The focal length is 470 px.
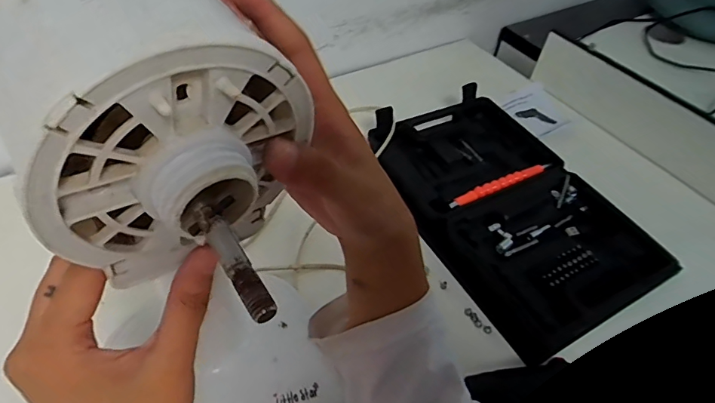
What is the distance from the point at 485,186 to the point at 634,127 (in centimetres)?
29.8

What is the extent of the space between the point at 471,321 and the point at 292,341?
0.624 feet

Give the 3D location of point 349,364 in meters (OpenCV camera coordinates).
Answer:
(-0.005, 0.112, 0.321)

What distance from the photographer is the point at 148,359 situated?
0.652 ft

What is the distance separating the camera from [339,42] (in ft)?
2.353

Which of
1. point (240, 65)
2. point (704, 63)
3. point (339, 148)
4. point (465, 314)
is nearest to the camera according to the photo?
point (240, 65)

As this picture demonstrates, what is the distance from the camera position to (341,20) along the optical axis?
69.2cm

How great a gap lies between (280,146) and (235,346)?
0.257 m

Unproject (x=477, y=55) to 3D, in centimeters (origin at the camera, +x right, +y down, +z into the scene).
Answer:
(21.4, -26.0, 82.9)

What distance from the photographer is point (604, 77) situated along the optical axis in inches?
27.52

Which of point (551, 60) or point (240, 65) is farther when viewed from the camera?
point (551, 60)

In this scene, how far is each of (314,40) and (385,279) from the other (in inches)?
19.62

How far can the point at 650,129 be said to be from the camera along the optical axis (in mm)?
673

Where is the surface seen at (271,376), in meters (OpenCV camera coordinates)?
(-0.069, 0.142, 0.377)

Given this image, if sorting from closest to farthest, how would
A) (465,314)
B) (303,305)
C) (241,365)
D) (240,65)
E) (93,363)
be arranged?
1. (240,65)
2. (93,363)
3. (241,365)
4. (303,305)
5. (465,314)

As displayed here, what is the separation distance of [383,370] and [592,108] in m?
0.609

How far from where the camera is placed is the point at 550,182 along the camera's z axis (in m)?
0.584

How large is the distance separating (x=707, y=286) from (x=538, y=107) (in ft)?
2.621

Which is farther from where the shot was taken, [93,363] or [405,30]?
[405,30]

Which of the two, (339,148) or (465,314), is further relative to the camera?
(465,314)

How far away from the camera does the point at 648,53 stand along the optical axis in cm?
90.8

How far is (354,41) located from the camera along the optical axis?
736 mm

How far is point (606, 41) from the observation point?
92.8 centimetres
